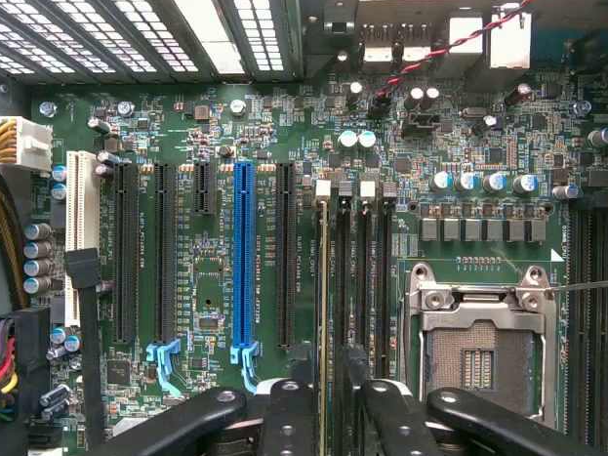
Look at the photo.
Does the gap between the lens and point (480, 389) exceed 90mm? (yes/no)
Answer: Yes
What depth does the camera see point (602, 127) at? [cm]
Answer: That's 18.9cm.
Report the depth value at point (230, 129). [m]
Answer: Looks like 0.197m.
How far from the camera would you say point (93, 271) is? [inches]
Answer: 7.1in from the camera.
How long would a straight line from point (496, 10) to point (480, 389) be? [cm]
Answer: About 17.3cm, straight-line.
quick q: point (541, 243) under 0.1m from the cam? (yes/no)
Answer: No
